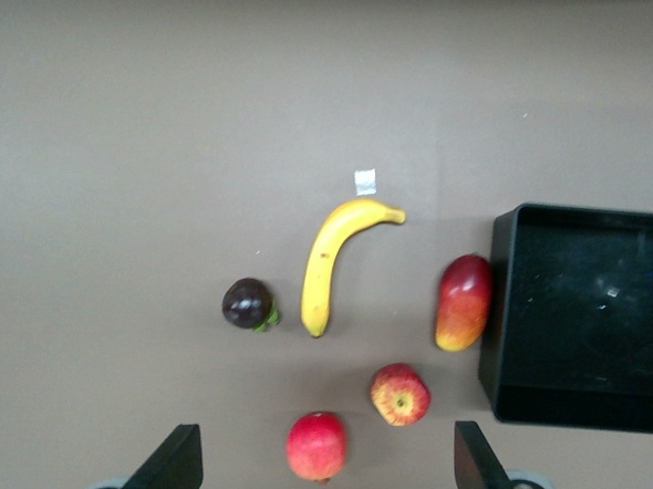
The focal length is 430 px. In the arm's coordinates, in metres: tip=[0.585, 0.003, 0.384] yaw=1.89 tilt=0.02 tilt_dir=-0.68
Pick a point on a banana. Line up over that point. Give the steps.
Banana: pixel (358, 215)
Spot straight below the gripper: (356, 287)
Offset right in the image ≈ 0.005 m
Offset up in the image ≈ 0.091 m
Image right, in the arm's axes = (cos(yaw), sin(yaw)) = (cos(1.89), sin(1.89)) = (-0.314, 0.949)
Image up, in the arm's axes = (-sin(yaw), cos(yaw)) = (-0.949, -0.314)
Move = offset right · image right + offset up · image up = 0.005 · (-0.314, 0.949) + 0.091 · (-0.949, -0.314) = (-0.088, -0.024) m
New position = tip + move = (0.585, 0.003) + (-0.088, -0.024) = (0.497, -0.021) m
Length of the move = √((-0.088)² + (-0.024)²) = 0.091 m
Lined up to begin with (within 0.02 m)? 0.091 ≥ 0.02, so no
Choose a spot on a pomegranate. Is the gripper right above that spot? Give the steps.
Pomegranate: pixel (315, 447)
Spot straight below the gripper: (356, 287)
Offset right in the image ≈ -0.050 m
Offset up in the image ≈ -0.181 m
Image right, in the arm's axes = (cos(yaw), sin(yaw)) = (cos(1.89), sin(1.89)) = (-0.314, 0.949)
Image up, in the arm's axes = (-sin(yaw), cos(yaw)) = (-0.949, -0.314)
Move = offset right · image right + offset up · image up = -0.050 · (-0.314, 0.949) + (-0.181) · (-0.949, -0.314) = (0.187, 0.009) m
New position = tip + move = (0.585, 0.003) + (0.187, 0.009) = (0.772, 0.012) m
Length of the move = √(0.187² + 0.009²) = 0.187 m
Lined up (within 0.02 m)? 0.187 ≥ 0.02, so no
